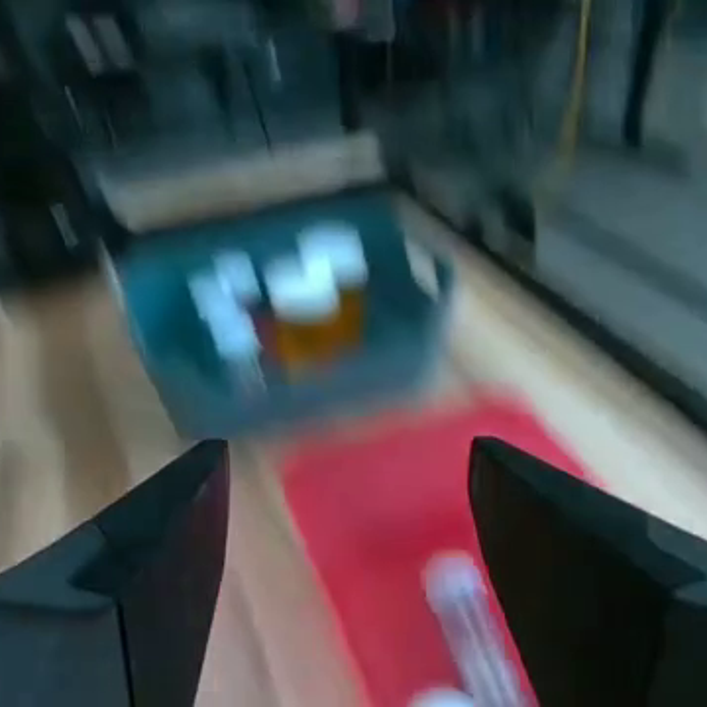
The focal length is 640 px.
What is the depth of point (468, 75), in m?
3.312
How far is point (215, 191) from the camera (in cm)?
71.6
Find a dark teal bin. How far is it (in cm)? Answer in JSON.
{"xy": [383, 370], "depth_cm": 39.8}
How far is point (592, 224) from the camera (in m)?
2.394
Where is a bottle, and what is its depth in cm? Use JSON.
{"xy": [305, 297], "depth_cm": 40.9}
